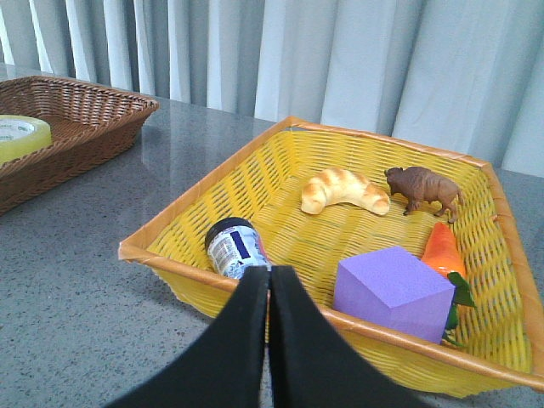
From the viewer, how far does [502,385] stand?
9.10 inches

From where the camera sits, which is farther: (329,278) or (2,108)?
(2,108)

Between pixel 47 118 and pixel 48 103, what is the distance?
0.095ft

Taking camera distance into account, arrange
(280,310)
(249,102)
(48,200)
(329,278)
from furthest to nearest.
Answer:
(249,102) > (48,200) > (329,278) > (280,310)

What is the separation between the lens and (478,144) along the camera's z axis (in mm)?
607

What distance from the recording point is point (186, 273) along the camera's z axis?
259 mm

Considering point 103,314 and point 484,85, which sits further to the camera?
point 484,85

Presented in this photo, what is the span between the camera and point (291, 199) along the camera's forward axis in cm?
45.7

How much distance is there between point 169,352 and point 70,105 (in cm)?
48.3

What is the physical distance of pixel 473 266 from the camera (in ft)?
1.14

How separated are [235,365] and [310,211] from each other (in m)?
0.36

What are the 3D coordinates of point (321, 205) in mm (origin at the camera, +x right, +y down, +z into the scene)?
(48, 10, 430)

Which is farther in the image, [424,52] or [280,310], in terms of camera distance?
[424,52]

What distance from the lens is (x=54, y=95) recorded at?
0.64m

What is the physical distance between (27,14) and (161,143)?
1.666ft

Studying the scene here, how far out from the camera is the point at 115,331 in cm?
30.2

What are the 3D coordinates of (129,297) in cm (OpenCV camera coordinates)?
(-11.5, 8.1, 33.2)

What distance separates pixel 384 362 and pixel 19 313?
0.858ft

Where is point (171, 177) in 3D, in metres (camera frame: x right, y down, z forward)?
(-0.127, -0.022, 0.508)

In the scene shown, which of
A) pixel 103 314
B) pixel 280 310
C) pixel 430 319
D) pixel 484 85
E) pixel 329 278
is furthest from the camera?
pixel 484 85

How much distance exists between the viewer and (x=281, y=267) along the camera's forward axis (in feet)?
0.37

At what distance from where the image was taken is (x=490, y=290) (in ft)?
1.02

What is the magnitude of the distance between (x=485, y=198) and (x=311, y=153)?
0.652 feet
